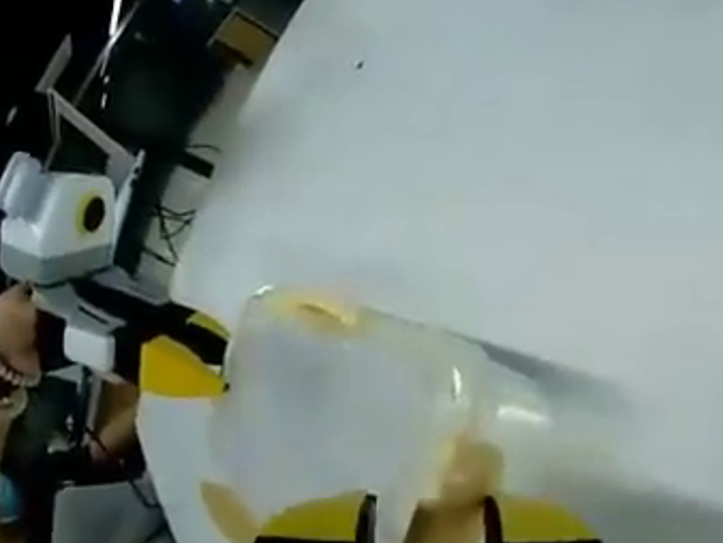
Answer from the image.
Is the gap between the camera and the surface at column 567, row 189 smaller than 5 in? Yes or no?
No.

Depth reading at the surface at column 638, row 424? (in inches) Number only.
5.4

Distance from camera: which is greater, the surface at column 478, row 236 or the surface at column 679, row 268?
surface at column 478, row 236

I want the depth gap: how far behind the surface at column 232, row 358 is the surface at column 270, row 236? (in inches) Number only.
9.4

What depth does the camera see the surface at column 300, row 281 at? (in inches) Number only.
15.3

